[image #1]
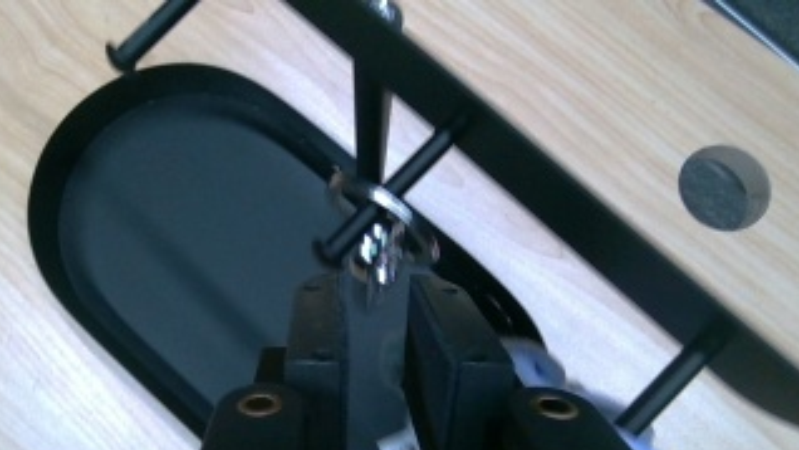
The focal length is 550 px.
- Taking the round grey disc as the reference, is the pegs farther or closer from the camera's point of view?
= closer
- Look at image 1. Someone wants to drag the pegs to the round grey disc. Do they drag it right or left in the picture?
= right
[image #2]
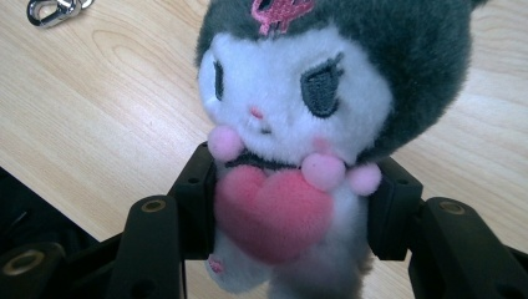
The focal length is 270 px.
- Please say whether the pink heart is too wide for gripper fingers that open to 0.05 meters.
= nope
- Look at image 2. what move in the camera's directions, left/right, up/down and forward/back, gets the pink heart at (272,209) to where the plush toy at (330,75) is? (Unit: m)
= right: 0.01 / up: 0.03 / back: 0.01
